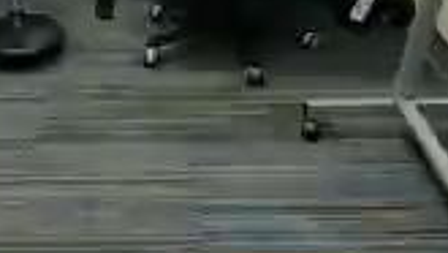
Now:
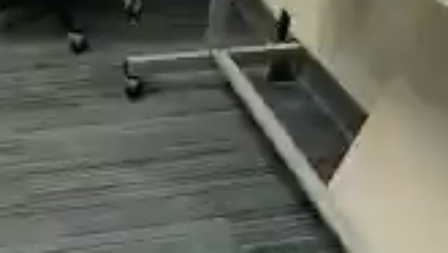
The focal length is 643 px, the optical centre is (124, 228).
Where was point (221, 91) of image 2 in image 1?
[402, 141]
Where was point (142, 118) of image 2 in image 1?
[318, 163]
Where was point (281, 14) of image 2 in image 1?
out of view
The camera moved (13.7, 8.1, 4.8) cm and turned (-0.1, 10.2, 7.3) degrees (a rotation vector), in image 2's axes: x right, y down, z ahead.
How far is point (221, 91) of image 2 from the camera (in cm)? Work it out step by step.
Match in image 1: (402, 141)
Lens distortion: small
With the camera's turn undone = (402, 141) rotated by (0.1, -10.2, -7.3) degrees = (263, 119)
Disparity in x = 263 − 221 = 42 px
Pixels from centre = 263 − 124 = 139 px
Depth = (focal length × move right − pixels from centre × move ahead) ÷ disparity = (643 × 13.7 − 139 × 4.8) ÷ 42 = (8809.1 − 667.2) ÷ 42 = 8141.9 ÷ 42 = 193.9 cm
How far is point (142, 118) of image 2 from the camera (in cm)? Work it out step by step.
Match in image 1: (318, 163)
Lens distortion: small
With the camera's turn undone = (318, 163) rotated by (0.1, -10.2, -7.3) degrees = (189, 148)
Disparity in x = 189 − 142 = 47 px
Pixels from centre = 189 − 124 = 65 px
Depth = (focal length × move right − pixels from centre × move ahead) ÷ disparity = (643 × 13.7 − 65 × 4.8) ÷ 47 = (8809.1 − 312) ÷ 47 = 8497.1 ÷ 47 = 180.8 cm
